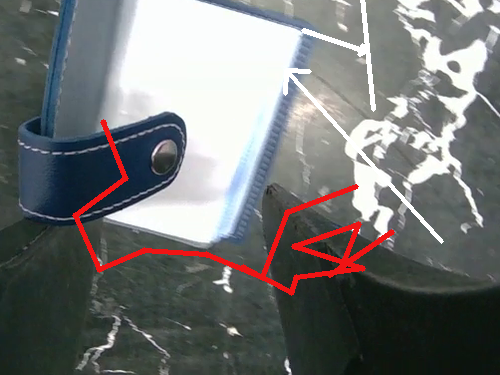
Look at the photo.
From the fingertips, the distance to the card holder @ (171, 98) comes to 0.05 metres.
